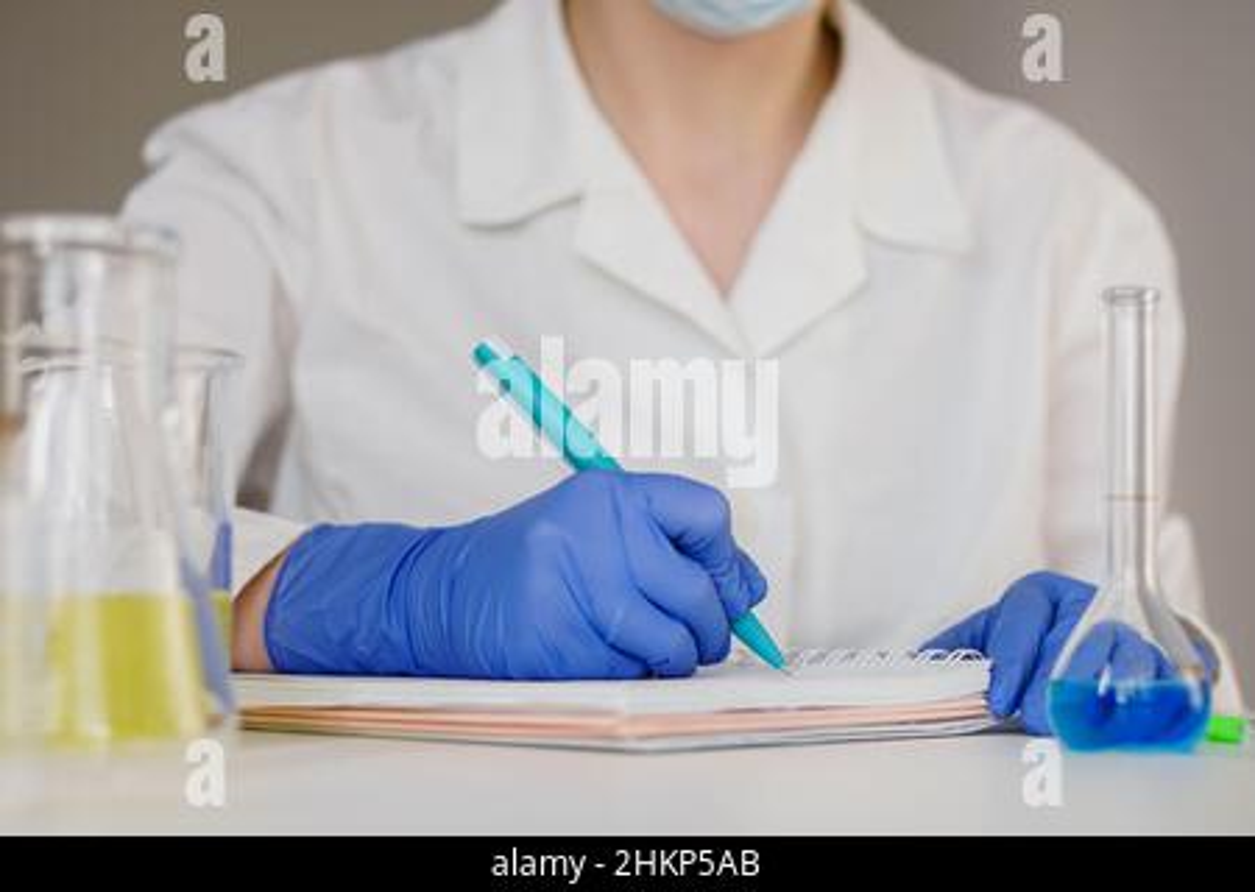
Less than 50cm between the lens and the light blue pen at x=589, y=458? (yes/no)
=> no
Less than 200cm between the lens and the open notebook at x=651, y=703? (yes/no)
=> yes
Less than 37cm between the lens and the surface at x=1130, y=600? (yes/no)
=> no
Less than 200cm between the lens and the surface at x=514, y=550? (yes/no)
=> yes
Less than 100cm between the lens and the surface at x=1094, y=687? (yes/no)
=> yes
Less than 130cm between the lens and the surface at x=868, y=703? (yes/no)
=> yes
